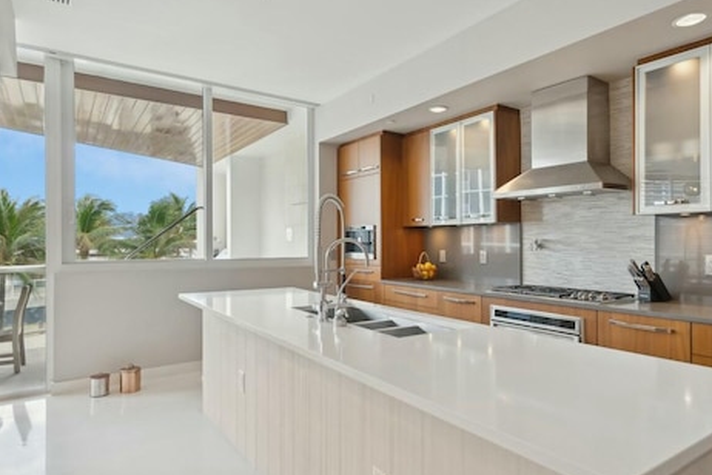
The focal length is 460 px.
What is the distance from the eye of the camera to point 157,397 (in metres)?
3.74

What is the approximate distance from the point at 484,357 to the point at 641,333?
1616 mm

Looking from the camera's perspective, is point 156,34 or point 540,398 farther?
point 156,34

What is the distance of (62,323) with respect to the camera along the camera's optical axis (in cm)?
384

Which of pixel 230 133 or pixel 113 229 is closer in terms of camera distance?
pixel 113 229

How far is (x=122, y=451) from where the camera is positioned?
9.11 feet

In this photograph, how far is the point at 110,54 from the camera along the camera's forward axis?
12.7ft

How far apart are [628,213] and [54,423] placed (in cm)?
425

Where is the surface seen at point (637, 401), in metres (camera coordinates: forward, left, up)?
(1.06, -0.65, -0.38)

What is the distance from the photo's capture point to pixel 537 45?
2.81m

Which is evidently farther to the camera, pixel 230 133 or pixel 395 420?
pixel 230 133

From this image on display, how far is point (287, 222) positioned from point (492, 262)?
2528 millimetres

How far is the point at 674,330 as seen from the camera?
241cm

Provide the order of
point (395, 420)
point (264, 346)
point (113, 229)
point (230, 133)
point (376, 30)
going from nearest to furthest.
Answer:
point (395, 420), point (264, 346), point (376, 30), point (113, 229), point (230, 133)

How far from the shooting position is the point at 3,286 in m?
3.77

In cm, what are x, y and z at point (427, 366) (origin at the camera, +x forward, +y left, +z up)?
(137, -22, -39)

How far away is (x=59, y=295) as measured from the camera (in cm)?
383

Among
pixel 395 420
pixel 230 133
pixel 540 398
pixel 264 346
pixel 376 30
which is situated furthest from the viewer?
pixel 230 133

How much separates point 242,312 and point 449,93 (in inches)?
89.5

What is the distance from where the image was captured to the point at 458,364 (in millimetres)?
1382

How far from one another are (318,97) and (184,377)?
10.4ft

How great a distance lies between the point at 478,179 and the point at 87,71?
360 centimetres

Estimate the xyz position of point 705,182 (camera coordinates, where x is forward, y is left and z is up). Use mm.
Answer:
(2560, -1950, 304)
